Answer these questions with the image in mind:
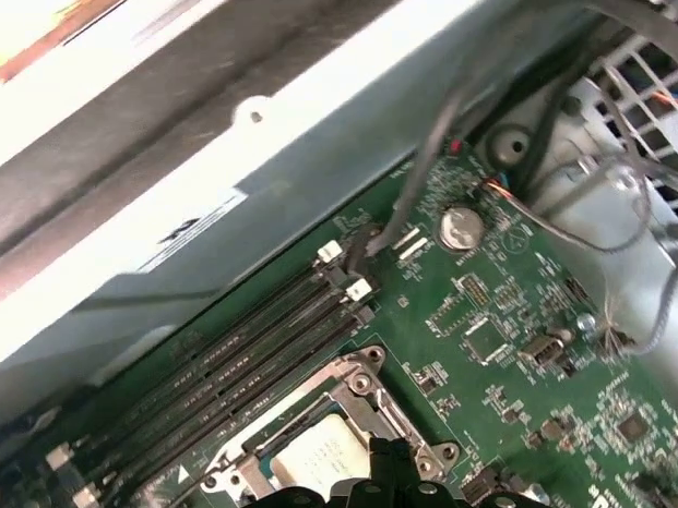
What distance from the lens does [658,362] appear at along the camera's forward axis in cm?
21.2

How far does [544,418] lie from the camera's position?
0.196 m

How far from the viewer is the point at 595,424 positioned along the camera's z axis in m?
0.196

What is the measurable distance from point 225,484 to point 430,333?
0.114 metres

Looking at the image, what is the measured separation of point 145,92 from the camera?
0.051 meters

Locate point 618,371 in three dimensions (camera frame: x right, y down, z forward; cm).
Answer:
(13.0, 5.5, 19.8)

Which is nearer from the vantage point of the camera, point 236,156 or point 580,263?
point 236,156

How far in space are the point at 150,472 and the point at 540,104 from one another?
262 millimetres

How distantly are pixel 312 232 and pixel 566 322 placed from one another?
0.412ft

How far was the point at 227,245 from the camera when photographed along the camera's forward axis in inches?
5.17

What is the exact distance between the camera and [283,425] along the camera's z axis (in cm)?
19.3

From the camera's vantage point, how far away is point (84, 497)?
6.83 inches

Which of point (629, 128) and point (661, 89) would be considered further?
point (629, 128)

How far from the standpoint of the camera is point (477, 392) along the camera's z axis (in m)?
0.197

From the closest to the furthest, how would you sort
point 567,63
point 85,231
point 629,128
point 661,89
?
point 85,231, point 661,89, point 629,128, point 567,63

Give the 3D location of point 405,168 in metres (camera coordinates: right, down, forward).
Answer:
(0.031, -0.040, 0.204)

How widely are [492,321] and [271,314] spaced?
10.2 centimetres
